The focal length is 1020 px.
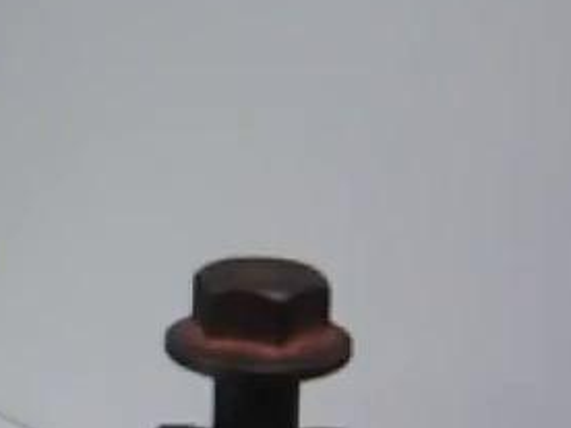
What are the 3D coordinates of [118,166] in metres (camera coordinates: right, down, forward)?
(-0.110, -0.031, 0.667)

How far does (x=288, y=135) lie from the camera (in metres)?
0.621

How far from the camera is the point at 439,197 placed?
592mm

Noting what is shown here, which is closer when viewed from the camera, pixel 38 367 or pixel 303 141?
pixel 303 141

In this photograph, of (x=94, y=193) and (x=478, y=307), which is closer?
(x=478, y=307)

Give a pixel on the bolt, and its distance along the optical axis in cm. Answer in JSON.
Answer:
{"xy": [257, 338], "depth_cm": 9.3}

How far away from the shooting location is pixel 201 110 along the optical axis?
2.102ft

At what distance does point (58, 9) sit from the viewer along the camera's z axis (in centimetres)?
67.1

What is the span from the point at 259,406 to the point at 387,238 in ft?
1.694

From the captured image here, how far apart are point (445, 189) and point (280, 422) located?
504mm

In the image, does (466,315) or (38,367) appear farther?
(38,367)

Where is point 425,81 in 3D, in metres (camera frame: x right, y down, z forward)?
(0.079, -0.075, 0.586)

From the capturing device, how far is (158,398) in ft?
2.218

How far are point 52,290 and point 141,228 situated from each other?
0.084 meters

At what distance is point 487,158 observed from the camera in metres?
0.578

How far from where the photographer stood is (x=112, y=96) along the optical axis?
0.663 metres

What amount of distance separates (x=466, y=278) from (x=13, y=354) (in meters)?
0.326

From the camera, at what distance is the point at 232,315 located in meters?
0.092
